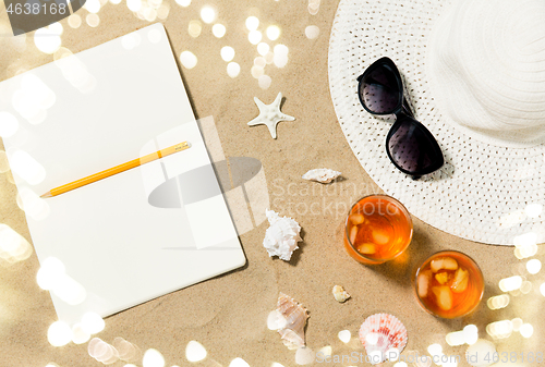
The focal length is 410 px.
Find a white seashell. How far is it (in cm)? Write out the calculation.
Location: (291, 321)
Edges: (287, 295), (295, 349)
Size in the image = √((295 - 287)² + (349 - 295)²) = 55 px
Real size ≈ 6.2 cm
Distance = focal length × real size / size in the image = 410 × 6.2 / 55 = 46.2 cm
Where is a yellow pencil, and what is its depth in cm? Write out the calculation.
Location: (118, 169)
Edges: (40, 196), (190, 144)
Size in the image = √((190 - 40)² + (196 - 144)²) = 159 px
Real size ≈ 17.9 cm
Distance = focal length × real size / size in the image = 410 × 17.9 / 159 = 46.2 cm
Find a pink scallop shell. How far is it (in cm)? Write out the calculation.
Location: (383, 334)
Edges: (360, 332), (406, 335)
Size in the image = √((406 - 360)² + (335 - 332)²) = 46 px
Real size ≈ 5.3 cm
Distance = focal length × real size / size in the image = 410 × 5.3 / 46 = 47.2 cm
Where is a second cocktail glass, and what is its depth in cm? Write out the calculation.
Location: (377, 229)
Edges: (352, 257), (400, 203)
Size in the image = √((400 - 352)² + (257 - 203)²) = 72 px
Real size ≈ 7.9 cm
Distance = focal length × real size / size in the image = 410 × 7.9 / 72 = 45.0 cm
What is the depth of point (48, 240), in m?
0.469
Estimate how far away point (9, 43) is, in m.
0.491
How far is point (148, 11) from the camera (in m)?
0.493
